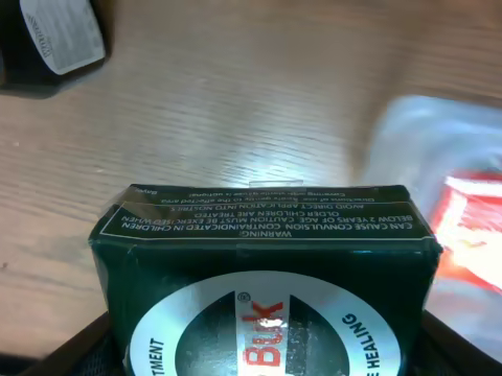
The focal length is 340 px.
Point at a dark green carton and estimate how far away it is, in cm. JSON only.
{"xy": [266, 281], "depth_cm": 6.0}
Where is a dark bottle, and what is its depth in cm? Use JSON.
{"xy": [15, 47], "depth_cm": 13.0}
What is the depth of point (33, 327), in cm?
33.9
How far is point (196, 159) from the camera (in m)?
0.233
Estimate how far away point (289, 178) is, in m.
0.236
